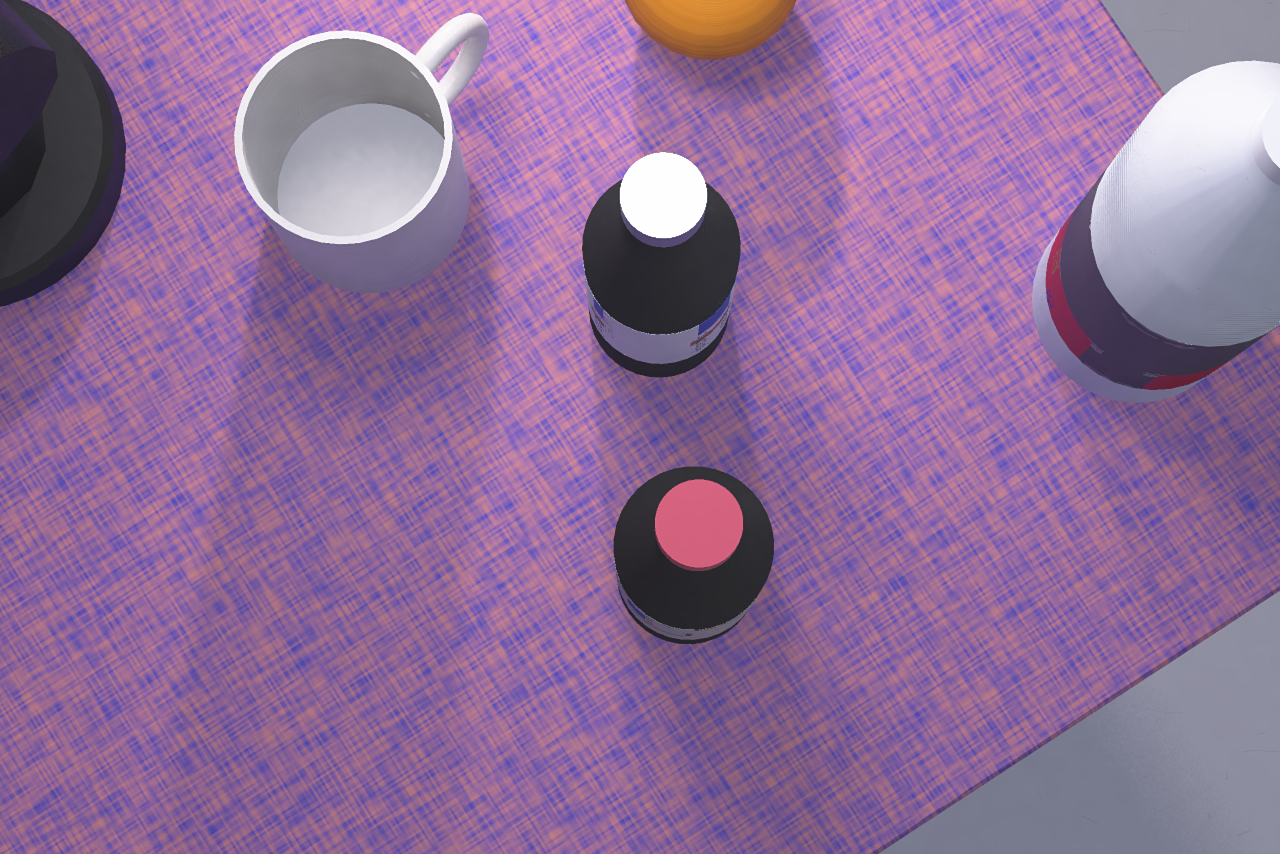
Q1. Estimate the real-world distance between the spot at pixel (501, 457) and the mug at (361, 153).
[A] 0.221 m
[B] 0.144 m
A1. [B] 0.144 m

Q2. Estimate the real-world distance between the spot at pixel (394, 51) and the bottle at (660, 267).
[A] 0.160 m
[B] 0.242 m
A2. [A] 0.160 m

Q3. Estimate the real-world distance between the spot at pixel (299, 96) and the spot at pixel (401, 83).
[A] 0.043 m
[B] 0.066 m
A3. [A] 0.043 m

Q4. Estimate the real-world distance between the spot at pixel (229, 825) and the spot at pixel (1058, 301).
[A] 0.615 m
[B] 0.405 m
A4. [B] 0.405 m

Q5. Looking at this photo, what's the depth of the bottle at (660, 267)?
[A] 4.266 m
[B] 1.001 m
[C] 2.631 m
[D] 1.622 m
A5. [B] 1.001 m

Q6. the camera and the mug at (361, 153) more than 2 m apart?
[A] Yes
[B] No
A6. [B] No

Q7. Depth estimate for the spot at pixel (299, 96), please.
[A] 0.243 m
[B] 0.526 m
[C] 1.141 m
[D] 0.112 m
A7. [C] 1.141 m

